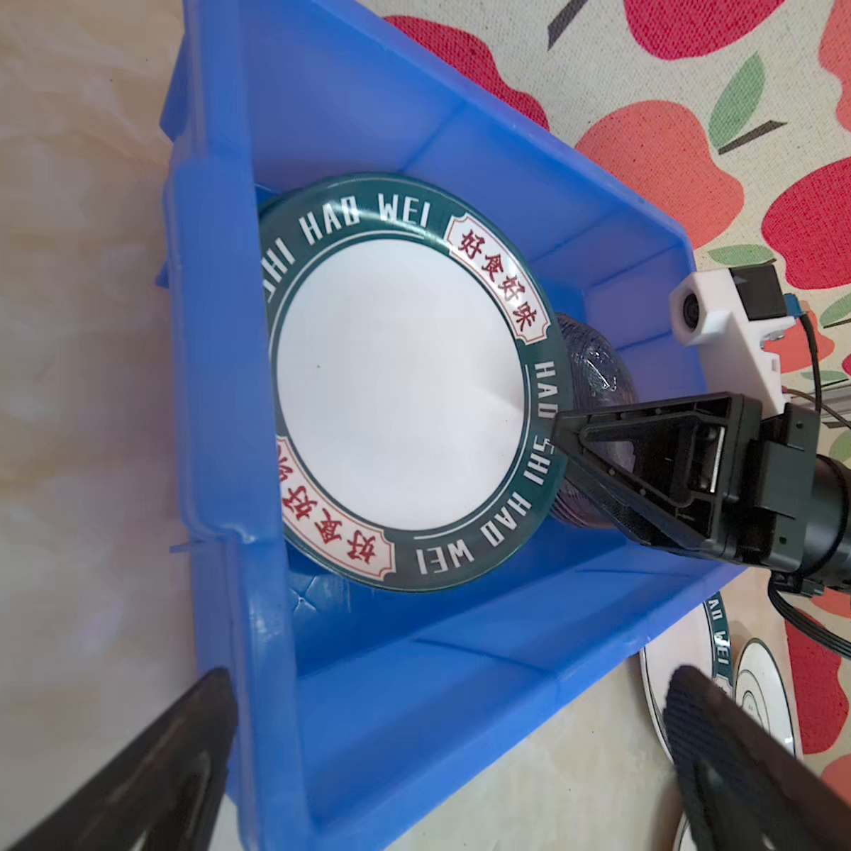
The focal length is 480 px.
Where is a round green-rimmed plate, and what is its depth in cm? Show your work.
Position in the image: (418, 362)
Edge pixels: (404, 178), (437, 589)
Apparent size = √((437 - 404)² + (589 - 178)²) = 412 px
Real size ≈ 18.2 cm
Depth = focal length × real size / apparent size = 480 × 18.2 / 412 = 21.2 cm
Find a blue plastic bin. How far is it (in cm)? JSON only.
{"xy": [452, 663], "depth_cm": 20.6}
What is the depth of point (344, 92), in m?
0.19
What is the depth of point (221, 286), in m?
0.12
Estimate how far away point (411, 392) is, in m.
0.23
